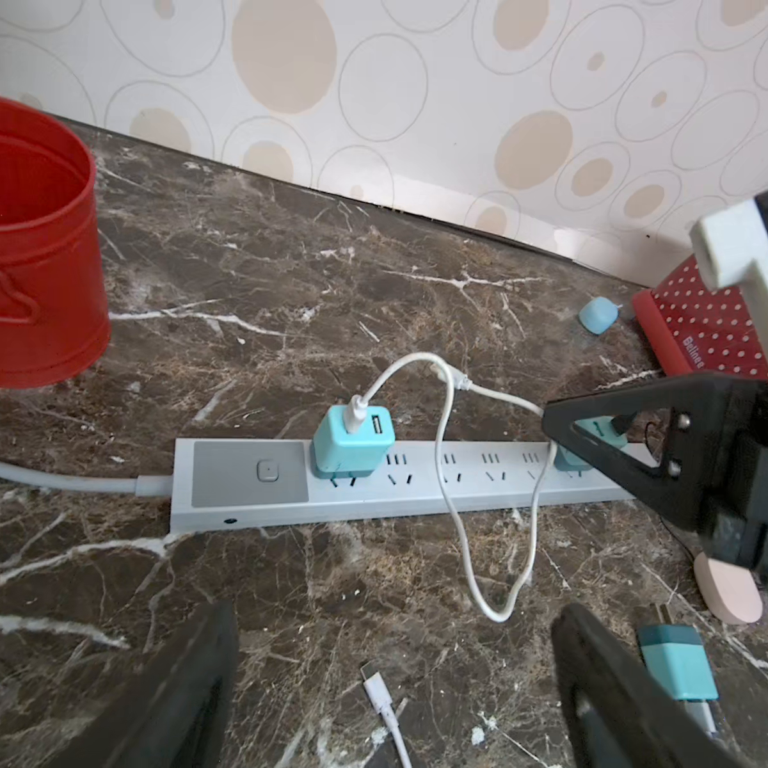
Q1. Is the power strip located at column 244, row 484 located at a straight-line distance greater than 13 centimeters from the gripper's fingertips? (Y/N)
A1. Y.

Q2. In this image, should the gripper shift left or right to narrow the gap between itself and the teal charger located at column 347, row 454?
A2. Left.

